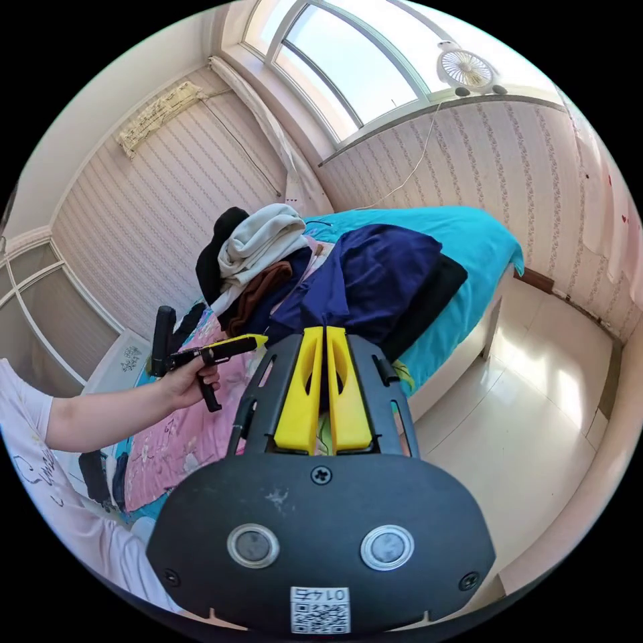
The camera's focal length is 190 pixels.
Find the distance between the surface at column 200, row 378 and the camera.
Looks like 28cm.

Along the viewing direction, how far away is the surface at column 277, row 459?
About 5cm from the camera.

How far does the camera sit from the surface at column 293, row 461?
Maybe 5cm.

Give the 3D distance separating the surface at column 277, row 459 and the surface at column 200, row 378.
Straight line: 31cm.

